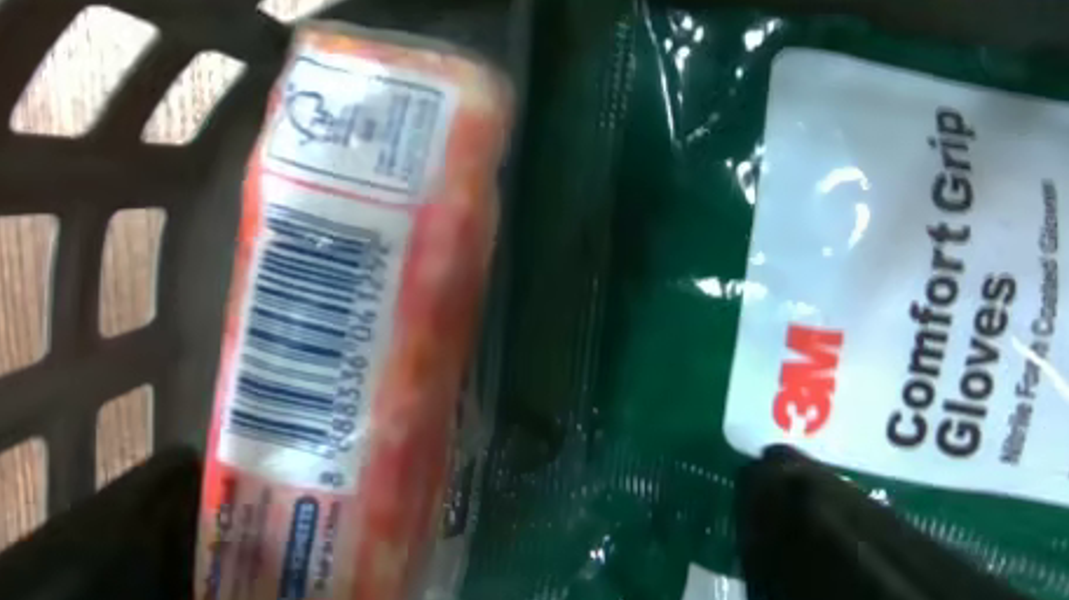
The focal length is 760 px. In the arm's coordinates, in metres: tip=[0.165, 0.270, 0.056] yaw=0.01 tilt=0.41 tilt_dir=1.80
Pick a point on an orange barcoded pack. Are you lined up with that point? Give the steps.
Orange barcoded pack: at (348, 308)
Spot straight below the gripper: (505, 370)
Error right in the picture ~ -0.011 m
Error up in the picture ~ 0.026 m
Picture right, in the arm's axes = (cos(yaw), sin(yaw)) = (cos(0.01), sin(0.01)) = (1.000, 0.010)
Picture up, in the arm's axes = (-sin(yaw), cos(yaw)) = (-0.010, 1.000)
Move = error right * picture right + error up * picture up = -0.011 * (1.000, 0.010) + 0.026 * (-0.010, 1.000) = (-0.011, 0.026) m
Target = tip + move = (0.165, 0.270) + (-0.011, 0.026) = (0.154, 0.296) m
Distance to move = sqrt((-0.011)**2 + 0.026**2) = 0.028 m
Lined up (within 0.02 m)? 0.028 >= 0.02, so no
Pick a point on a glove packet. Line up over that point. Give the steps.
Glove packet: at (952, 263)
Spot straight below the gripper: (505, 370)
Error right in the picture ~ 0.081 m
Error up in the picture ~ 0.024 m
Picture right, in the arm's axes = (cos(yaw), sin(yaw)) = (cos(0.01), sin(0.01)) = (1.000, 0.010)
Picture up, in the arm's axes = (-sin(yaw), cos(yaw)) = (-0.010, 1.000)
Move = error right * picture right + error up * picture up = 0.081 * (1.000, 0.010) + 0.024 * (-0.010, 1.000) = (0.081, 0.025) m
Target = tip + move = (0.165, 0.270) + (0.081, 0.025) = (0.246, 0.295) m
Distance to move = sqrt(0.081**2 + 0.025**2) = 0.085 m
Lined up to begin with (within 0.02 m)? 0.085 >= 0.02, so no
